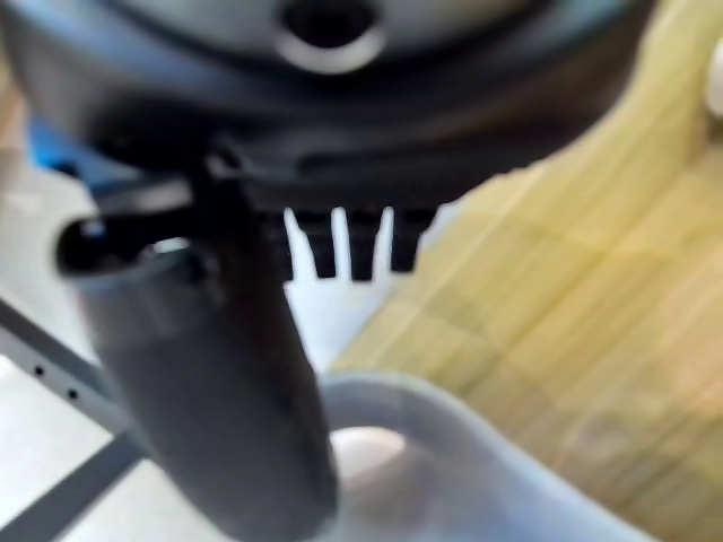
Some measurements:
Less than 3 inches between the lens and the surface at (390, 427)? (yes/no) No
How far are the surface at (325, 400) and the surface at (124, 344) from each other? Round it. 5 inches
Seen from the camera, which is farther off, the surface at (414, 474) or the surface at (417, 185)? The surface at (414, 474)
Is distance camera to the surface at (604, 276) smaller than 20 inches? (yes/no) Yes
